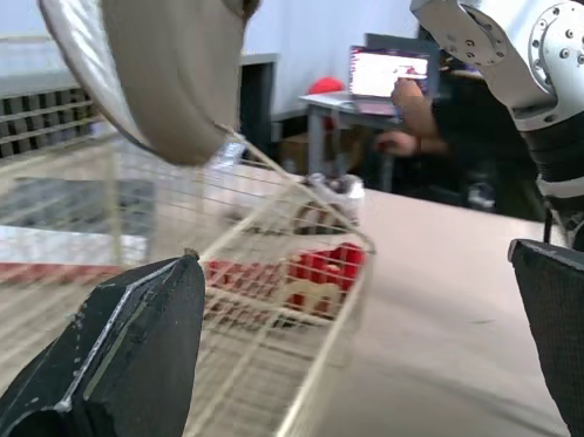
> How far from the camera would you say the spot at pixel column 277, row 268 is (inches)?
16.1 in
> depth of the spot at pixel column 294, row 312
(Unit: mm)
409 mm
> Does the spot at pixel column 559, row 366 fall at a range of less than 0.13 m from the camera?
yes
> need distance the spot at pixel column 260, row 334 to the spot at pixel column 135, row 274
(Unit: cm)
33.1 cm
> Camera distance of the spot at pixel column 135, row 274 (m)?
0.082 m
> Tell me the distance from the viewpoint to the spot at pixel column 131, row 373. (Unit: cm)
6.3 cm
